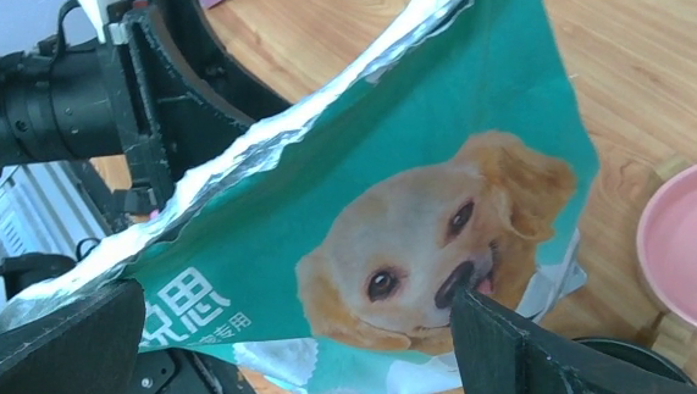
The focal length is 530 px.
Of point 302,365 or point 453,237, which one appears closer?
point 453,237

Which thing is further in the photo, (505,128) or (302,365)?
(302,365)

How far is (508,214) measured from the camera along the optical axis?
7.84 inches

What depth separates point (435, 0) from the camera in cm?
11.9

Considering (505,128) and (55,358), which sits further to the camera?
(505,128)

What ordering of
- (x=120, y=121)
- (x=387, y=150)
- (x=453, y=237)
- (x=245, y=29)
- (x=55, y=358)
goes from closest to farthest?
(x=55, y=358) → (x=387, y=150) → (x=453, y=237) → (x=120, y=121) → (x=245, y=29)

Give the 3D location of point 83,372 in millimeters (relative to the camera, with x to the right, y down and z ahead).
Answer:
(-57, 38, 107)

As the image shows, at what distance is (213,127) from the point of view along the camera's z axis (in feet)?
0.80

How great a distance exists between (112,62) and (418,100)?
157 mm

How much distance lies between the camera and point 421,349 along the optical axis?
0.758 feet

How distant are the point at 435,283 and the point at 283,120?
10.2cm

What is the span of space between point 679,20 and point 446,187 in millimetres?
411

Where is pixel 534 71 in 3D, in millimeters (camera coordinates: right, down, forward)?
(54, -37, 161)

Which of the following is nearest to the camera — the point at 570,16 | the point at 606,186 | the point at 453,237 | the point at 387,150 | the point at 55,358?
the point at 55,358

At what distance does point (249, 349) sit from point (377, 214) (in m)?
0.11

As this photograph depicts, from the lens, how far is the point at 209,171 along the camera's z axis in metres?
0.12

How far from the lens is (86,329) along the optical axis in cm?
10.8

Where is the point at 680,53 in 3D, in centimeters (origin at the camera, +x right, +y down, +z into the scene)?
(27.5, -11.9, 45.8)

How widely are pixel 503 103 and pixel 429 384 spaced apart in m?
0.18

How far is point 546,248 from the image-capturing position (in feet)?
0.73

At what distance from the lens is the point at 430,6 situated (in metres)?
0.12

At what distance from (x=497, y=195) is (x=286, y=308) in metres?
0.09

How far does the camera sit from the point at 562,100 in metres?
0.17
